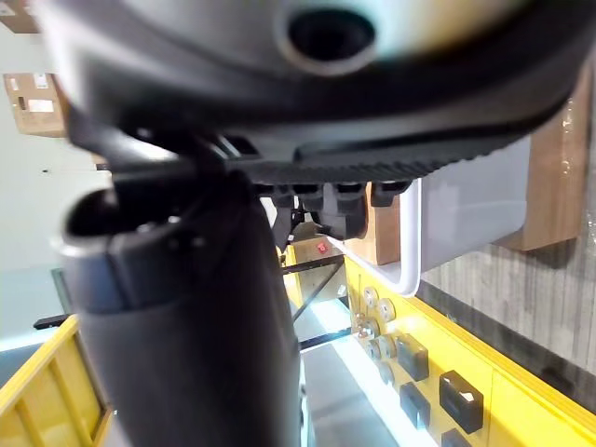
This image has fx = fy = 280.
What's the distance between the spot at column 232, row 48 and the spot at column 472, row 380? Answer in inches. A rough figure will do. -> 39 inches.
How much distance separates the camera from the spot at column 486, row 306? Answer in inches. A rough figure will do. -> 38 inches.
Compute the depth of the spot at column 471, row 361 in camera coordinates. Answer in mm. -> 782 millimetres.
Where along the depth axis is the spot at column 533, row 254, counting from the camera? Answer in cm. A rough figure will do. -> 78 centimetres.
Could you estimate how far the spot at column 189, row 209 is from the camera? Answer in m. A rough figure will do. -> 0.05 metres.
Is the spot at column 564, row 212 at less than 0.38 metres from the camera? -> No.
